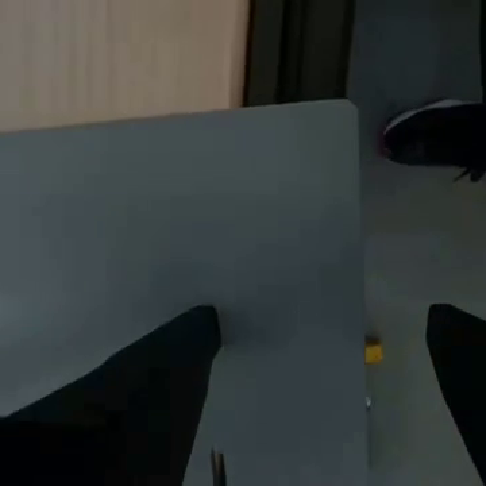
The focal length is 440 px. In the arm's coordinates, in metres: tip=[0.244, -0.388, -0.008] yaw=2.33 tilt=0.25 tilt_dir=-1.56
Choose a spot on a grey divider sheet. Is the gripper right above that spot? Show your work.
Grey divider sheet: at (39, 238)
Going straight down, the gripper lands at: (321, 322)
Gap right in the picture ≈ -0.071 m
Gap up in the picture ≈ 0.021 m
Picture right, in the arm's axes = (cos(yaw), sin(yaw)) = (cos(2.33), sin(2.33)) = (-0.688, 0.725)
Picture up, in the arm's axes = (-sin(yaw), cos(yaw)) = (-0.725, -0.688)
Move = gap right × picture right + gap up × picture up = -0.071 × (-0.688, 0.725) + 0.021 × (-0.725, -0.688) = (0.034, -0.066) m
Goal = tip + move = (0.244, -0.388) + (0.034, -0.066) = (0.278, -0.454) m
Distance to move = √(0.034² + (-0.066)²) = 0.074 m
Lined up (within 0.02 m)? 0.074 ≥ 0.02, so no
